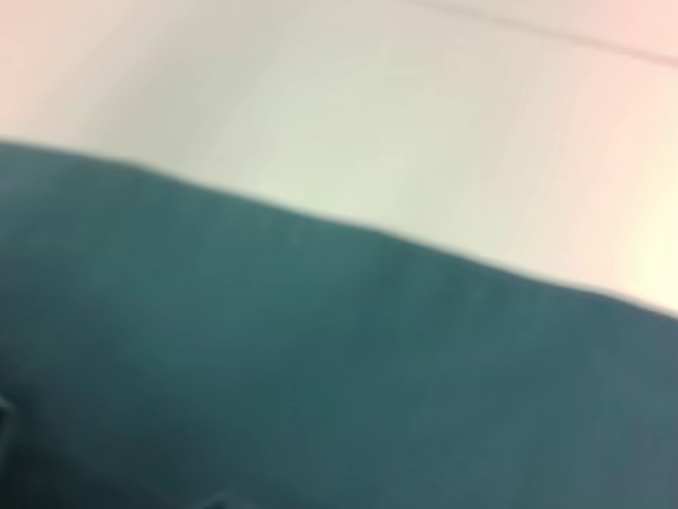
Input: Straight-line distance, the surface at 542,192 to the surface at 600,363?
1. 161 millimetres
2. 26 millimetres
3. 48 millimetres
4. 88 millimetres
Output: 4
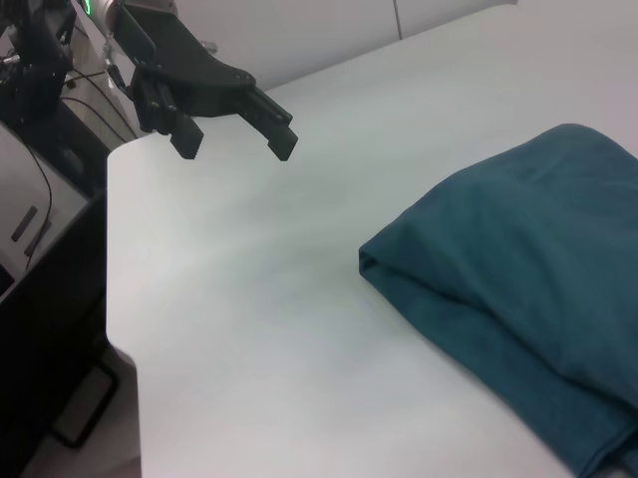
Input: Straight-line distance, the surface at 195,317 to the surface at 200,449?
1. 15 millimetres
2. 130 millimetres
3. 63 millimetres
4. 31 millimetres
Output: 2
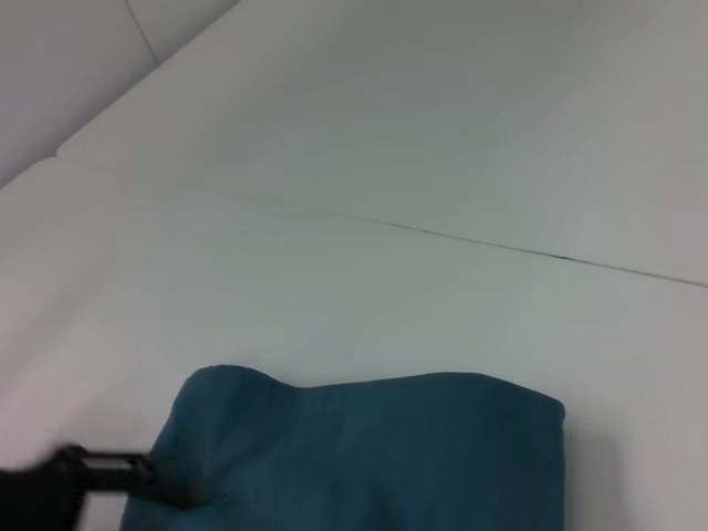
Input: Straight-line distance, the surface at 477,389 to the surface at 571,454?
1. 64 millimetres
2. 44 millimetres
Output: 1
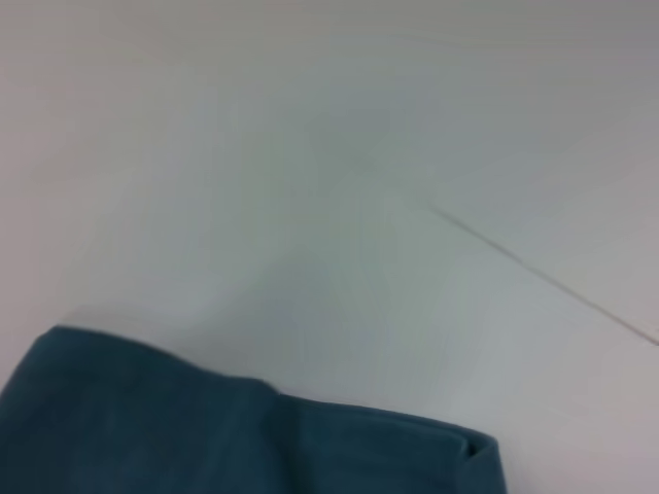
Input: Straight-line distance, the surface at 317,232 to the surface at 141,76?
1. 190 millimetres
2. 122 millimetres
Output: 1
